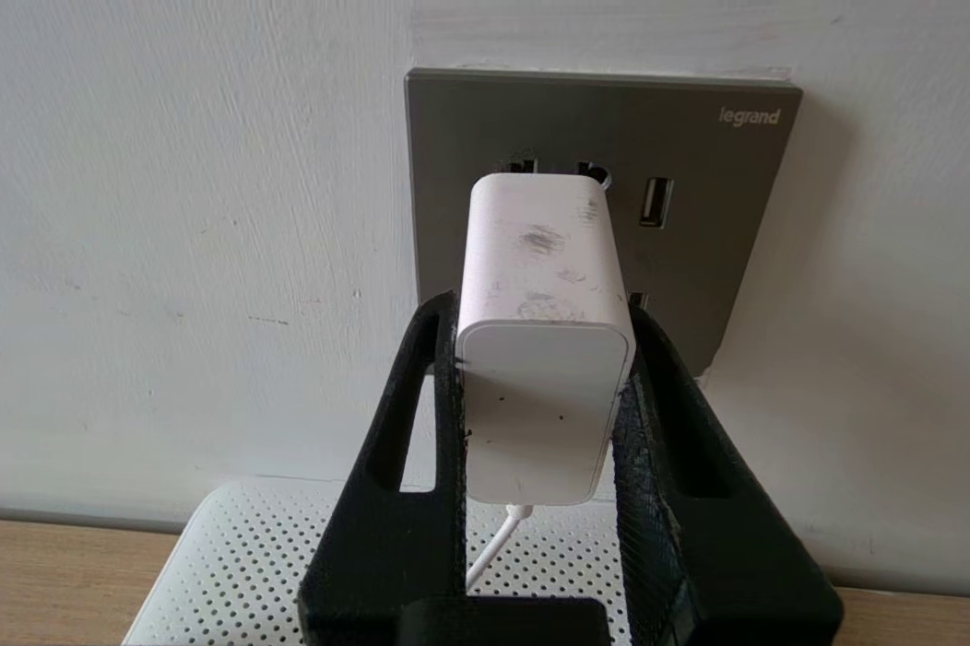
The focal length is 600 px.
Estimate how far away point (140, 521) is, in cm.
27.9
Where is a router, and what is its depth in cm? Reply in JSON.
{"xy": [249, 563], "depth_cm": 22.0}
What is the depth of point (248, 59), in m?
0.146
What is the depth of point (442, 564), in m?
0.073
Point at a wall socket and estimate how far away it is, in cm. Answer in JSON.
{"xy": [718, 240], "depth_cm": 15.2}
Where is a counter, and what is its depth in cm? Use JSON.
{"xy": [9, 581], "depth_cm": 25.5}
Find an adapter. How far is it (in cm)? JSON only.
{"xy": [547, 342], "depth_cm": 10.1}
